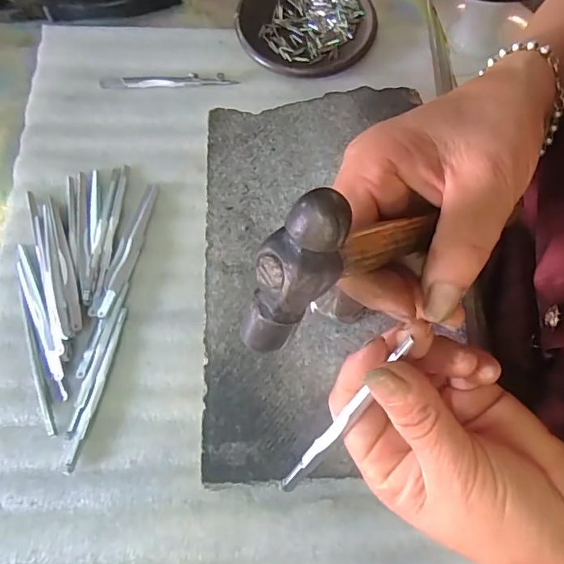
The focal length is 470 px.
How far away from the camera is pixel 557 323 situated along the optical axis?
0.223 metres

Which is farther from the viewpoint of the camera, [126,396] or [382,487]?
[126,396]

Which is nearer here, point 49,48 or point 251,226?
point 251,226

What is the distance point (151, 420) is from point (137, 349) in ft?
0.155

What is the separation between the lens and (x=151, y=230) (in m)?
0.358

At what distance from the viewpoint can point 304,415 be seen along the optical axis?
256 millimetres

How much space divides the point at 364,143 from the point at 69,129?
29.4cm

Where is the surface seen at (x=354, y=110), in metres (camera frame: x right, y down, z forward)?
(0.050, -0.116, 0.311)

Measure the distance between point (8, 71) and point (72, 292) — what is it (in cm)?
21.4

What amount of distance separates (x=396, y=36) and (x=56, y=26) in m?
0.284

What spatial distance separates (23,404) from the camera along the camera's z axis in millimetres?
324

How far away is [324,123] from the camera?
310 millimetres

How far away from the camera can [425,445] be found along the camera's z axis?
180mm

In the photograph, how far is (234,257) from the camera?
0.935ft

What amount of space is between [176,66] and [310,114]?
5.83 inches

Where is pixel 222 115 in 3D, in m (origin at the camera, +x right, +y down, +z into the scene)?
(-0.038, -0.110, 0.315)

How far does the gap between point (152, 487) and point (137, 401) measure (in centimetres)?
5.3

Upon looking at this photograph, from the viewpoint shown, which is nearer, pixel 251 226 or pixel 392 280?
pixel 392 280

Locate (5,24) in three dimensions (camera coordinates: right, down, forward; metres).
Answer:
(-0.231, -0.218, 0.420)

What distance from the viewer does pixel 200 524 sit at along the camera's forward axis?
296mm

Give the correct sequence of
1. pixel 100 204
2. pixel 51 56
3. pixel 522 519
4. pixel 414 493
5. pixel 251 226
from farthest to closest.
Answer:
pixel 51 56 → pixel 100 204 → pixel 251 226 → pixel 414 493 → pixel 522 519

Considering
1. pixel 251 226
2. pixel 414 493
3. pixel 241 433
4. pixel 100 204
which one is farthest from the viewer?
pixel 100 204

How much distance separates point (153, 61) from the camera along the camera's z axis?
15.72 inches
